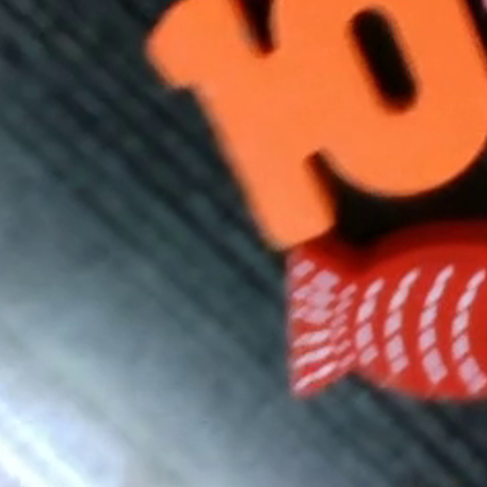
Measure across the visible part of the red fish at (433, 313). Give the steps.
Actual size: about 2.4 cm
Edge pixels: (433, 224), (433, 398)
Size in the image = 398 - 224 = 174 px
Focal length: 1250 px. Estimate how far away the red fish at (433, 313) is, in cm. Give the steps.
Distance = focal length * actual size / size in the image = 1250 * 2.4 / 174 = 17.2 cm
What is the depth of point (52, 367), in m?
0.195
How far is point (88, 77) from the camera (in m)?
0.179
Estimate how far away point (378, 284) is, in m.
0.172
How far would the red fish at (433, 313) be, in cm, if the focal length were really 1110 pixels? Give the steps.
Distance = focal length * actual size / size in the image = 1110 * 2.4 / 174 = 15.3 cm
